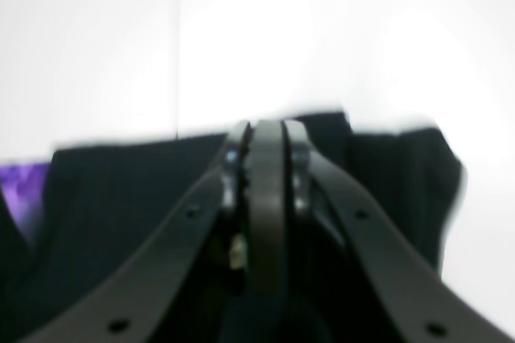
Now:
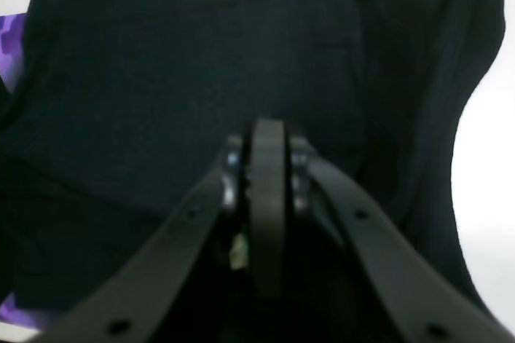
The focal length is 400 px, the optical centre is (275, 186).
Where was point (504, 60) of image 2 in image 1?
hidden
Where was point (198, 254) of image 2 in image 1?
on the gripper
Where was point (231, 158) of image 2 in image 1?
on the gripper
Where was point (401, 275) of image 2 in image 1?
on the gripper
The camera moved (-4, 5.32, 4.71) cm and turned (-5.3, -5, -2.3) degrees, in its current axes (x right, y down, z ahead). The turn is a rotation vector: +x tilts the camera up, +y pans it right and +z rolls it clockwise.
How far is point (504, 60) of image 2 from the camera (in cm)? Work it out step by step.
In image 1: hidden, so can't triangulate
Estimated depth ≈ 16.5 cm
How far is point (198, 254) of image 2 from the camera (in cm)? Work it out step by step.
In image 1: it moves with the camera, so can't triangulate
Estimated depth ≈ 7.4 cm
